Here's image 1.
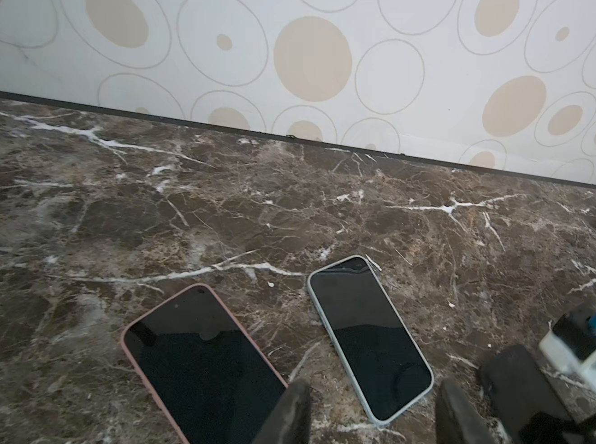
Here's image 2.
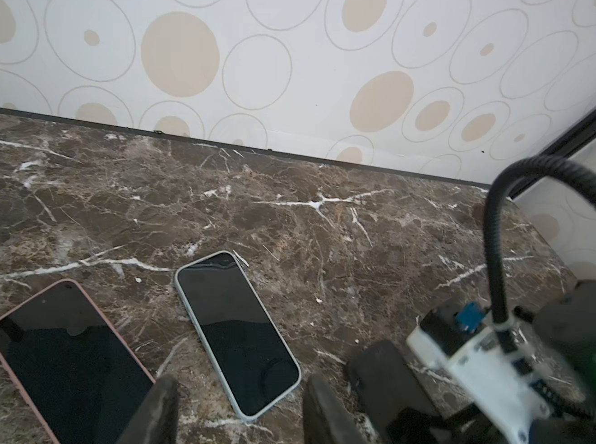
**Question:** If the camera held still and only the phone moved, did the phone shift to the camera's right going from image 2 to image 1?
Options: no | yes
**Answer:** yes

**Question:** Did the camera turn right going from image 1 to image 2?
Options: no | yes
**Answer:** yes

